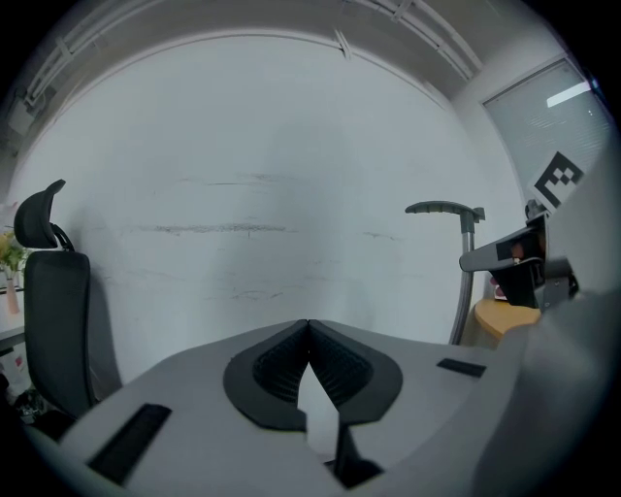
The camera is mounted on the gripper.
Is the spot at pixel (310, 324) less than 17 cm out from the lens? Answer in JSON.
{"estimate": true}
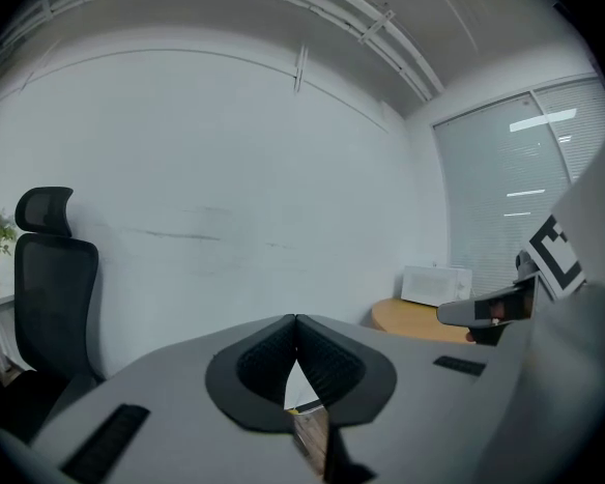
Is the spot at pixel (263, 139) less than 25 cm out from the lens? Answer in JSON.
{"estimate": false}
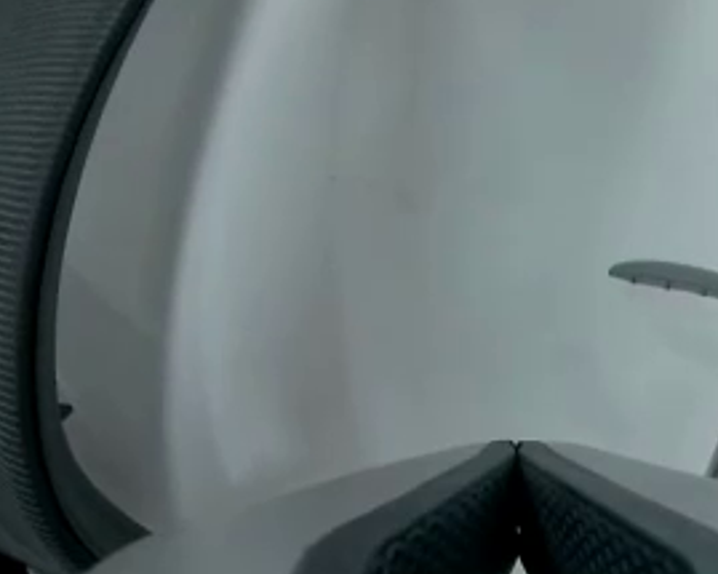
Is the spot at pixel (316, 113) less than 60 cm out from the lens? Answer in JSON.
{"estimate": true}
